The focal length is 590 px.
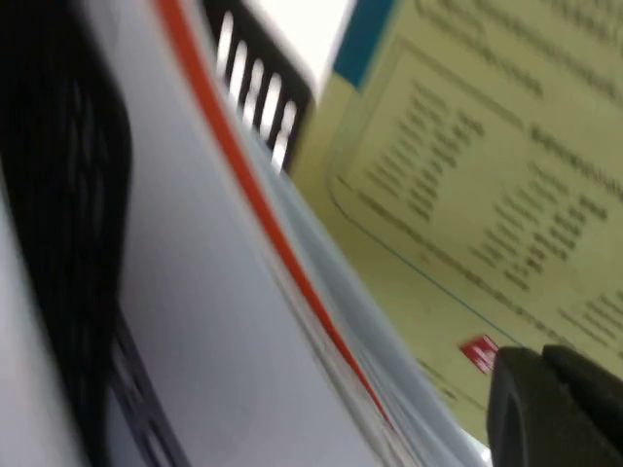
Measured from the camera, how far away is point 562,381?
3.85 inches

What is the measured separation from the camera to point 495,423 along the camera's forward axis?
0.371 ft

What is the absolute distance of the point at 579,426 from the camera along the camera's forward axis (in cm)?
8.4
